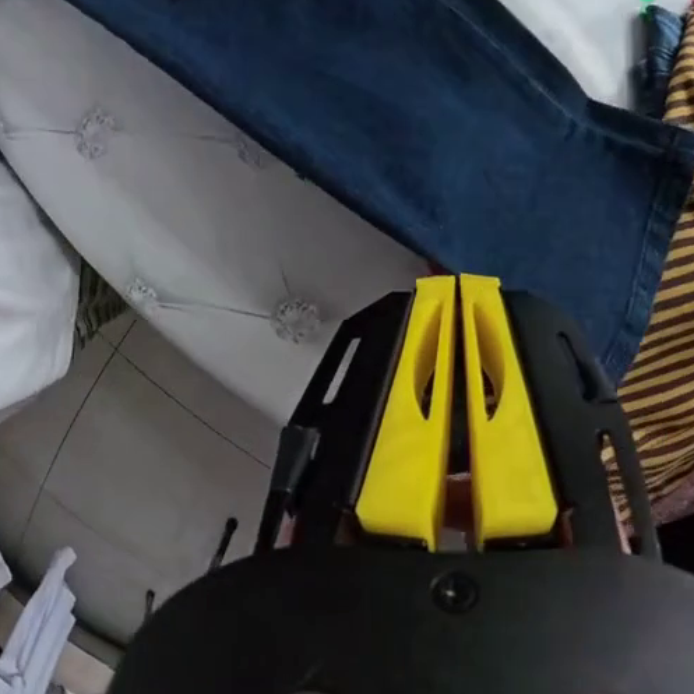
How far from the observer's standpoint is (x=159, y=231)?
0.25m

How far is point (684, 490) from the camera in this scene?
0.29 meters

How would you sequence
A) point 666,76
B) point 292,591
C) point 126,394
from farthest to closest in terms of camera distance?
point 126,394, point 666,76, point 292,591

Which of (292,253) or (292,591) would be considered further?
(292,253)

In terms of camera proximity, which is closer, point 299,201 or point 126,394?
point 299,201

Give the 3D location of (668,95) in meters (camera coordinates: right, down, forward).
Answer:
(0.247, -0.196, 0.193)

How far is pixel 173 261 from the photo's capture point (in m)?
0.26

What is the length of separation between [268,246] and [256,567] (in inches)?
9.05

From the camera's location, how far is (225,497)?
1.27m

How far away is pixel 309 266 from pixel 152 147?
0.454ft

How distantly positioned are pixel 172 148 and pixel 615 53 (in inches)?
14.06

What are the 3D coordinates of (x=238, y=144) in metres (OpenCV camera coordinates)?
(-0.078, -0.129, 0.235)

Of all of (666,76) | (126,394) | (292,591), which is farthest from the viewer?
(126,394)

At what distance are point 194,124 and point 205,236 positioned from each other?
0.08m

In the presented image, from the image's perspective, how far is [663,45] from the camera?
0.610 feet

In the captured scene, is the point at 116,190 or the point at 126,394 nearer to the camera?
the point at 116,190

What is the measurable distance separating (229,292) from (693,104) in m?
0.39

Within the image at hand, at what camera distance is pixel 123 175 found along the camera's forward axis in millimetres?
239

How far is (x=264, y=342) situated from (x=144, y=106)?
0.19 m

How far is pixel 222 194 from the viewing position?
0.809 feet

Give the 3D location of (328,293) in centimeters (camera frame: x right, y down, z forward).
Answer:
(-1.3, -3.6, 27.2)

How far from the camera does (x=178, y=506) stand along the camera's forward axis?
125.3cm

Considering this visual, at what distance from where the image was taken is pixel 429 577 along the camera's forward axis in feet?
0.17
